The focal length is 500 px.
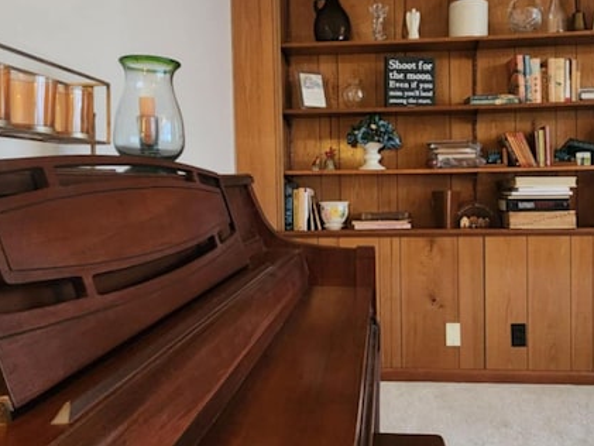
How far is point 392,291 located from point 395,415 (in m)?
0.59

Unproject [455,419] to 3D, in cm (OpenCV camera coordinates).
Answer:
(67, 83, 212)

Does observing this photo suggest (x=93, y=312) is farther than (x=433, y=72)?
No

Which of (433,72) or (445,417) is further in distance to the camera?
(433,72)

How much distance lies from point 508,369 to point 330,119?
1.59 meters

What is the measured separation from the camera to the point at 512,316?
2.43 m

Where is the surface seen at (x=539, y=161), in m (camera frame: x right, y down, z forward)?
(1.23, -0.31, 2.43)

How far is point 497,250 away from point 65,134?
6.75 ft

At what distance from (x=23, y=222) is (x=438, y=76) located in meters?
2.48

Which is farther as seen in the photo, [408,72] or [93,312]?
[408,72]

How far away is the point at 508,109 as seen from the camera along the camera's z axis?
2.43 meters

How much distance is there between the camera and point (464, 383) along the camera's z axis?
247 cm

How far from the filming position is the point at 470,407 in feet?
7.31

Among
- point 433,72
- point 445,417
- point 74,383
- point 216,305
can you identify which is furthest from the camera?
point 433,72

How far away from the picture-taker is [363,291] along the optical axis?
1.42 meters

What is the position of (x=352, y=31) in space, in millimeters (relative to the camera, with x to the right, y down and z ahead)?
(303, -1043, 2664)

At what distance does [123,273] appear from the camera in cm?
73

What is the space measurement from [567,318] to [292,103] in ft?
5.88

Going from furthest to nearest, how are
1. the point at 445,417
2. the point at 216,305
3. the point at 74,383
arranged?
1. the point at 445,417
2. the point at 216,305
3. the point at 74,383

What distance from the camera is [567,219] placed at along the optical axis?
7.85 ft

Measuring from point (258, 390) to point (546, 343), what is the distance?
7.08 ft

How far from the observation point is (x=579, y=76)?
8.14 ft

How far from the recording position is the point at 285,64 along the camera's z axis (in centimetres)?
271
